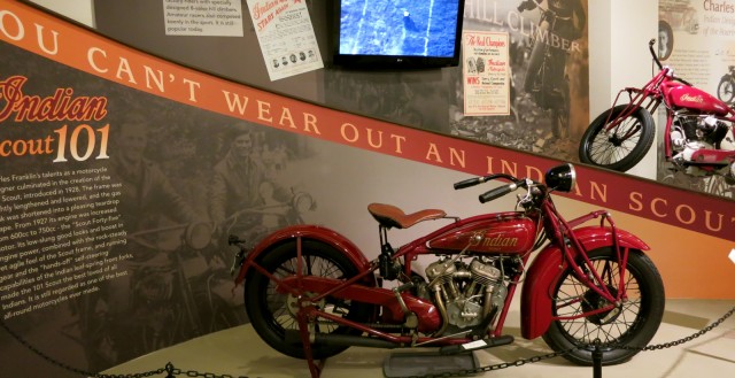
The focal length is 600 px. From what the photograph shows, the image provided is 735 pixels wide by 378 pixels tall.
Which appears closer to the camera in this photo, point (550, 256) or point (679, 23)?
point (550, 256)

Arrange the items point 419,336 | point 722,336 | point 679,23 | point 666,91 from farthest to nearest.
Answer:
point 679,23, point 666,91, point 722,336, point 419,336

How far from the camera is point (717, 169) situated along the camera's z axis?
4473 millimetres

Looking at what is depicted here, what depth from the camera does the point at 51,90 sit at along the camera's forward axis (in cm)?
308

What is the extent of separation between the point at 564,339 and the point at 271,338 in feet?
5.48

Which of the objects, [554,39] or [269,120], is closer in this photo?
[269,120]

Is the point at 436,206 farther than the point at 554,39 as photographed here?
No

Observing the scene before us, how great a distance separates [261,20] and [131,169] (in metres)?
1.33

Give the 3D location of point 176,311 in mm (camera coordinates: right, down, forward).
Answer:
(-1215, 781, 3822)

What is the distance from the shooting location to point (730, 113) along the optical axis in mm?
4461

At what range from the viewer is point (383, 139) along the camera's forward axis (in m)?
4.18

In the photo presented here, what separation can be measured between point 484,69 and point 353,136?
1.43 metres

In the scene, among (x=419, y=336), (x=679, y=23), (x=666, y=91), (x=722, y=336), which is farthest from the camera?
(x=679, y=23)

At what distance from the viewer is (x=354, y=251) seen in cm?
338

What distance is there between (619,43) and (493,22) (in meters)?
1.15

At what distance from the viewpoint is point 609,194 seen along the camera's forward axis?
13.4ft

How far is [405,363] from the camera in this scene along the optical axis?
337 cm

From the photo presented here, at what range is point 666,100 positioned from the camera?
4.58m

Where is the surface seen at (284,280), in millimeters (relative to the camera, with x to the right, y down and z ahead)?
(-455, 502, 3287)

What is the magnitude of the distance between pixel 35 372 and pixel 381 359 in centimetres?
182

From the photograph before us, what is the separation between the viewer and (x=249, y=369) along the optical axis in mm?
3439

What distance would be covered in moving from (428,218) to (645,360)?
4.99 ft

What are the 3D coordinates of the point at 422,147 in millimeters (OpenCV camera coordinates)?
(383, -291, 4227)
